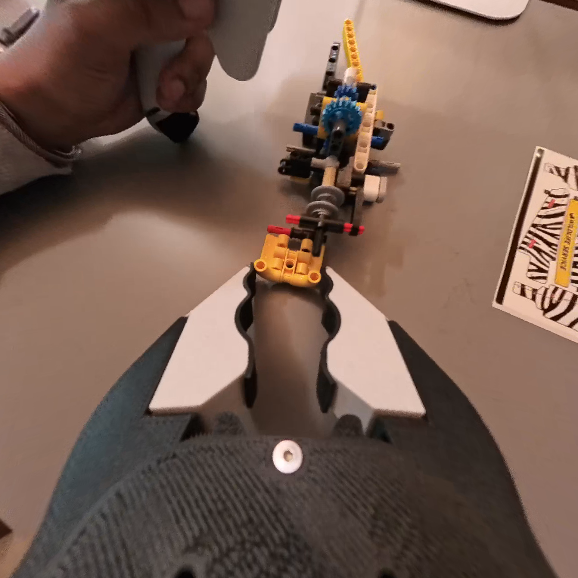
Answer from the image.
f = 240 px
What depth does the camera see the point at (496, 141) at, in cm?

About 20 centimeters from the camera.

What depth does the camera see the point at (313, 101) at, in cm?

About 17 centimeters from the camera.

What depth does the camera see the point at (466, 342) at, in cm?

About 15 centimeters from the camera.

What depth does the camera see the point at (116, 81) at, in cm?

About 14 centimeters from the camera.

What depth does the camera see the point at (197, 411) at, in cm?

About 6 centimeters from the camera.

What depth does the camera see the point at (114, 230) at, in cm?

About 17 centimeters from the camera.

